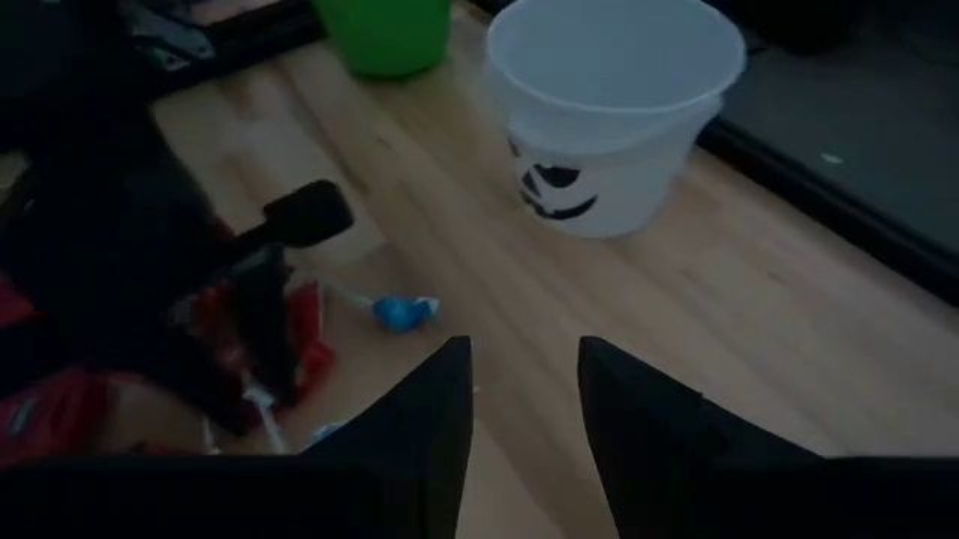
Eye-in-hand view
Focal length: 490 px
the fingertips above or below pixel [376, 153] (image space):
Below.
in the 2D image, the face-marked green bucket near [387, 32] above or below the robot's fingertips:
Above.
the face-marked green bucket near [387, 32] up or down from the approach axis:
Up.
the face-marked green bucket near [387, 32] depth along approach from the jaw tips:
37.4 cm.
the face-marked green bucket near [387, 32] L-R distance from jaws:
Left: 9.5 cm.
